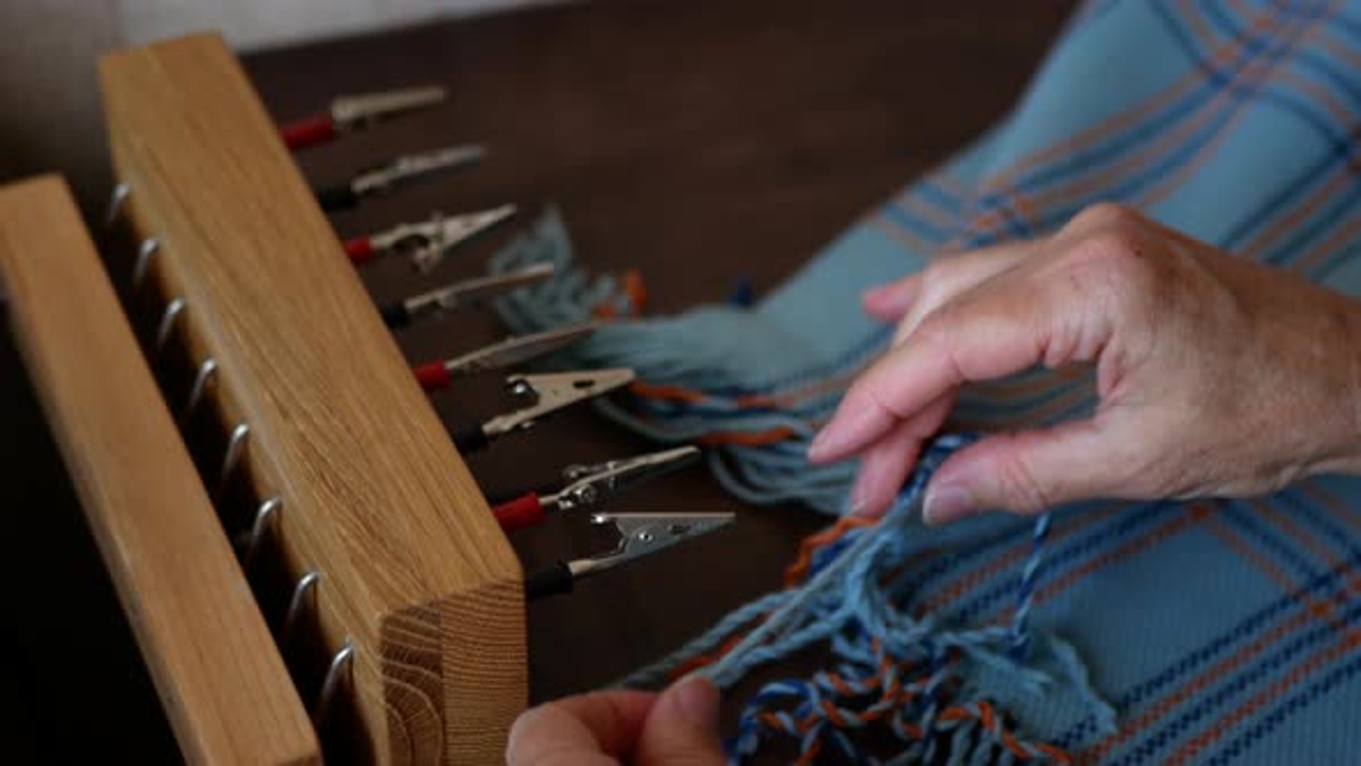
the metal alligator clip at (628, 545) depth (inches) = 22.1
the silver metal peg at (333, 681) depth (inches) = 21.6
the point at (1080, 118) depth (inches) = 29.0
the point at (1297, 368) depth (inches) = 23.1
